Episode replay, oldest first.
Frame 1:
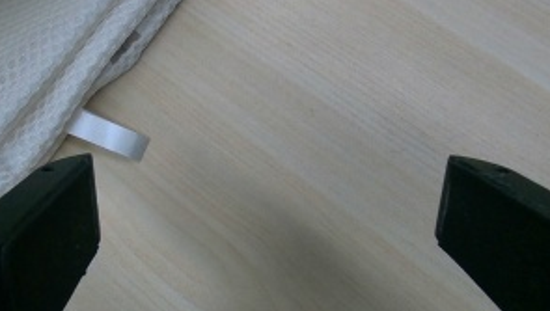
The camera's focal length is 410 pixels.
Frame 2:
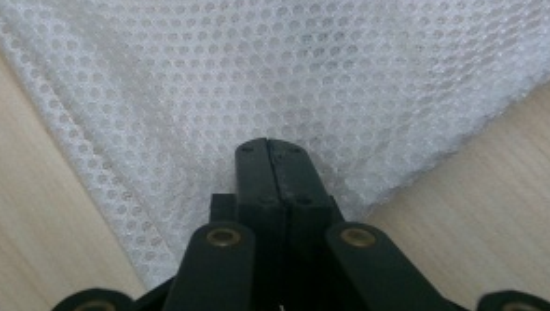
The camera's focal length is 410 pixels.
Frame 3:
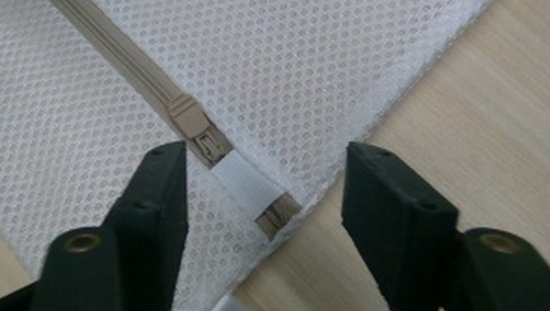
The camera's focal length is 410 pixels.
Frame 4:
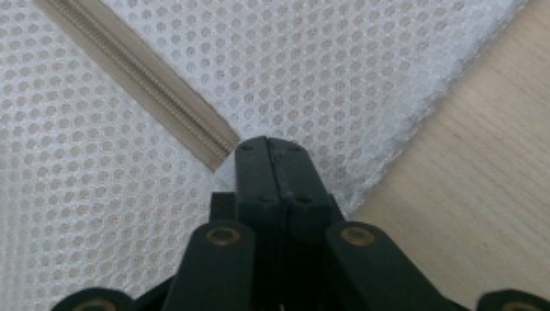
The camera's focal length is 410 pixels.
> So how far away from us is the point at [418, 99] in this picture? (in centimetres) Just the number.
11
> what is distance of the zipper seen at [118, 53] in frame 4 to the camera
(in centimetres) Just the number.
12
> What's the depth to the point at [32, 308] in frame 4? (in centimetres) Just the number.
12
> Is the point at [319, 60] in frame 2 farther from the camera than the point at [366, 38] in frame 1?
No
